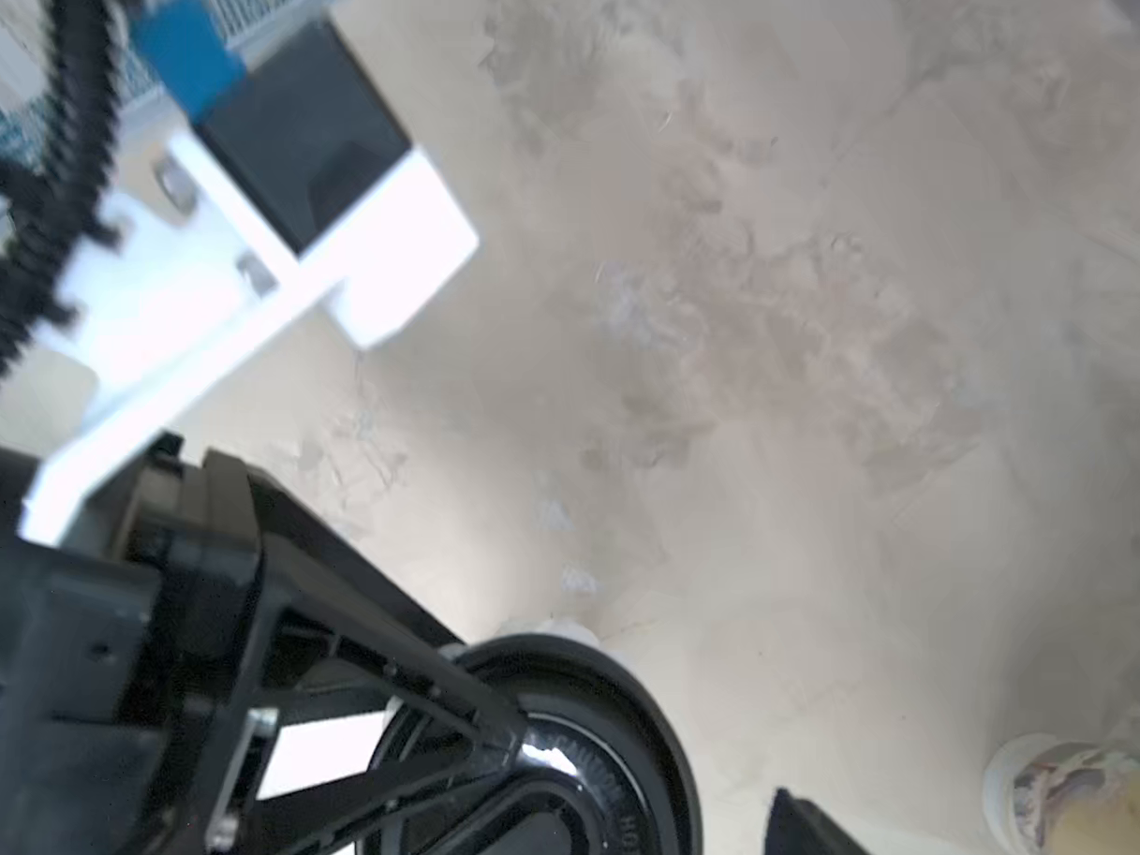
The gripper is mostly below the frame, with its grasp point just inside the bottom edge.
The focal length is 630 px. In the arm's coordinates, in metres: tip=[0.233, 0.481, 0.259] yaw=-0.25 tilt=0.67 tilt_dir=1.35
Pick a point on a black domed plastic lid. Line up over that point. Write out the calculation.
Black domed plastic lid: pixel (537, 844)
Going straight down, the gripper lands at: (499, 764)
Error right in the image ≈ 0.009 m
Error up in the image ≈ -0.016 m
Image right, in the arm's axes = (cos(yaw), sin(yaw)) = (cos(-0.25), sin(-0.25)) = (0.969, -0.247)
Image up, in the arm's axes = (-sin(yaw), cos(yaw)) = (0.247, 0.969)
Move = error right × image right + error up × image up = 0.009 × (0.969, -0.247) + (-0.016) × (0.247, 0.969) = (0.005, -0.018) m
New position = tip + move = (0.233, 0.481) + (0.005, -0.018) = (0.238, 0.463) m
Distance to move = √(0.005² + (-0.018)²) = 0.019 m
Lined up before moving (within 0.02 m)? 0.019 < 0.02, so yes
